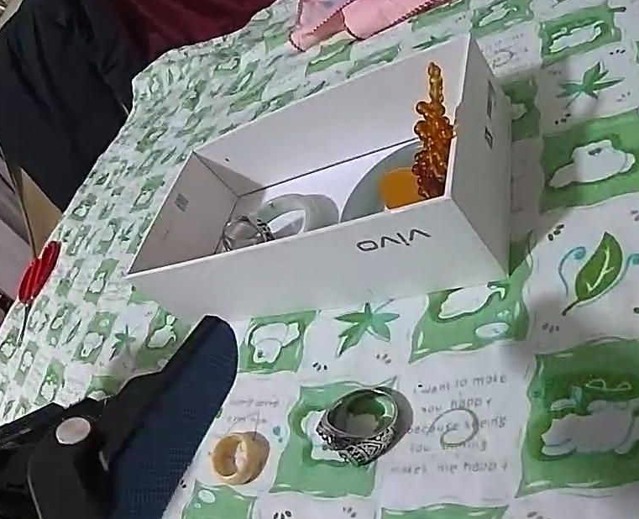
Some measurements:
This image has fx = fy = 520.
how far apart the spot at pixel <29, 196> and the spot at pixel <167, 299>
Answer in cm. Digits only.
104.0
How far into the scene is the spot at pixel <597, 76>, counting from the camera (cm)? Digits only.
19.0
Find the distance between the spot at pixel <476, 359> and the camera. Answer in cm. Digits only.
15.8
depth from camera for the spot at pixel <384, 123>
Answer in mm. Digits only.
244
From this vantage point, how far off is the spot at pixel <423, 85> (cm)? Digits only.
21.8
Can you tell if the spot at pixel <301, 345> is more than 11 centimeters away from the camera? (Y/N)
Y
